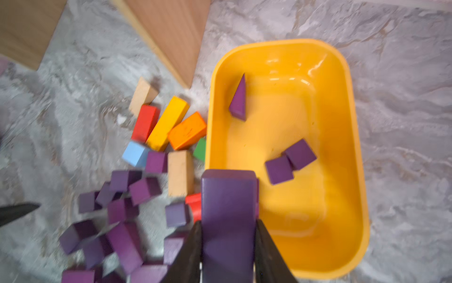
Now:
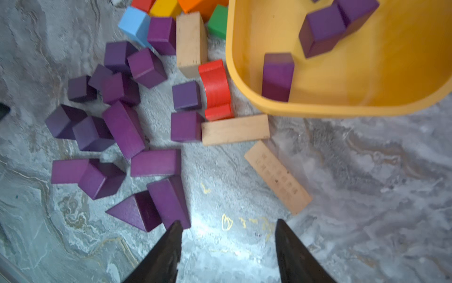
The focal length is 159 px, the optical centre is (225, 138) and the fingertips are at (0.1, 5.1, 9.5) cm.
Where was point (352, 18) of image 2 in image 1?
[297, 168]
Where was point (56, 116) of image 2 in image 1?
[67, 234]
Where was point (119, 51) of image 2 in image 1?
[123, 179]
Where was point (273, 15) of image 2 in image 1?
[244, 144]
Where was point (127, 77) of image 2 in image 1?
[128, 199]
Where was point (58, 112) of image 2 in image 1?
[70, 230]
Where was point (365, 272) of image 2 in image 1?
out of view
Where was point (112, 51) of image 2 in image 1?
[117, 178]
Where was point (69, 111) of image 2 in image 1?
[79, 229]
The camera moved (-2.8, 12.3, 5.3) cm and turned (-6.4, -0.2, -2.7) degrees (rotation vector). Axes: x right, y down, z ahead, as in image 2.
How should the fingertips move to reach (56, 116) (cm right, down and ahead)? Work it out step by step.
Same point in image 1: (67, 234)
Lens distortion: small, but non-square pixels can throw off triangulation
Depth ≈ 20.1 cm
Right of the camera ≈ -21.6 cm
Down from the camera ≈ -2.6 cm
Offset = (right, down, depth) − fingertips = (-21.6, -2.6, 20.1) − (0.1, 5.1, 9.5) = (-21.7, -7.7, 10.6) cm
Would the fingertips close on that exact spot? no
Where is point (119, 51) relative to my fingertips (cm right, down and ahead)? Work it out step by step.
Same point in image 1: (123, 179)
Lens distortion: small, but non-square pixels can throw off triangulation
Depth ≈ 19.5 cm
Right of the camera ≈ -13.1 cm
Down from the camera ≈ -10.0 cm
Offset = (right, down, depth) − fingertips = (-13.1, -10.0, 19.5) − (0.1, 5.1, 9.5) = (-13.2, -15.1, 10.0) cm
Would the fingertips close on that exact spot? no
